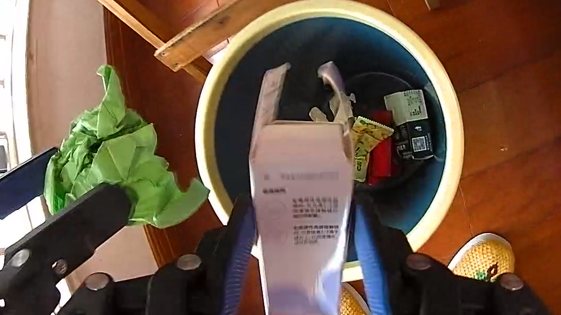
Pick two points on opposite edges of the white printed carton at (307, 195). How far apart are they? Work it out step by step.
Actual size ≈ 3.7 cm
Endpoints: (251, 196), (352, 195)
Apparent size = √((352 - 251)² + (196 - 195)²) = 101 px
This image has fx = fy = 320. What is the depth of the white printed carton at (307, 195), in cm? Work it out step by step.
Distance = focal length × actual size / apparent size = 320 × 3.7 / 101 = 11.7 cm
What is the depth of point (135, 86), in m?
0.71
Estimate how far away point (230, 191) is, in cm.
31.3
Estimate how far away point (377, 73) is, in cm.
38.8
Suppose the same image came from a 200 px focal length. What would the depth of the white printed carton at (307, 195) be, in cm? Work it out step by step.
Distance = focal length × actual size / apparent size = 200 × 3.7 / 101 = 7.3 cm
